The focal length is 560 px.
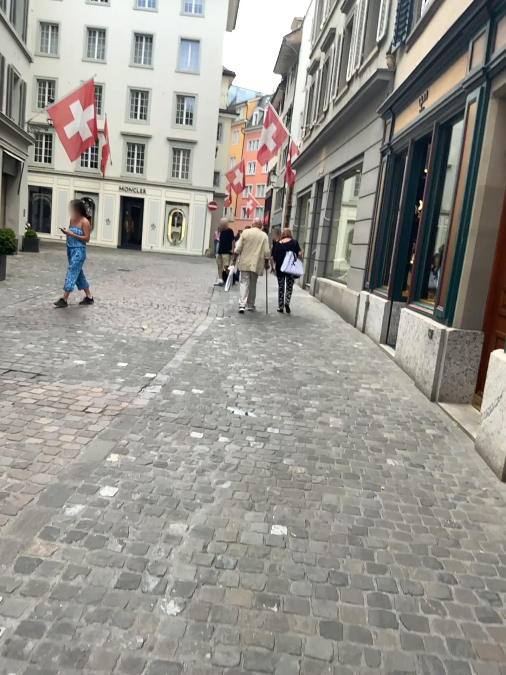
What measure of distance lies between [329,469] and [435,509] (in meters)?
0.66

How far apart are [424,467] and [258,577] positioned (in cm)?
173

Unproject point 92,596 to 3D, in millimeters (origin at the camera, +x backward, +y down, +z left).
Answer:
(-2098, 988, 594)

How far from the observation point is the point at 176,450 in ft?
11.6

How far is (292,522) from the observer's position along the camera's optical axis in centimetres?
279

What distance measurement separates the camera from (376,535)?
2.73m

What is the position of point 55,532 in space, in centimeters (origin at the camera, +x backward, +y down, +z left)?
(-246, 88, 86)

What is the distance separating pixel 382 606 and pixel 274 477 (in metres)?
1.18

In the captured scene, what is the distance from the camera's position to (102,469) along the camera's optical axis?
3.12 metres

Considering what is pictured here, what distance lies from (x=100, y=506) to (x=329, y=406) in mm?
2488

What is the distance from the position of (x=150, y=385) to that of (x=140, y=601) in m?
2.79

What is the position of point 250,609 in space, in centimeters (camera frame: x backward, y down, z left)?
(-211, 104, 1)

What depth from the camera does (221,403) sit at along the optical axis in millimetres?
4566

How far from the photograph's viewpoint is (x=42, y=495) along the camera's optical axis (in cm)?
277

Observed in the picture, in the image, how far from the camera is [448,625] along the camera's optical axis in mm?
2127

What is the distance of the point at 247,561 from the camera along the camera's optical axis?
241 centimetres

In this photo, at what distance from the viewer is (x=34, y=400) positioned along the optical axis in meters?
4.09
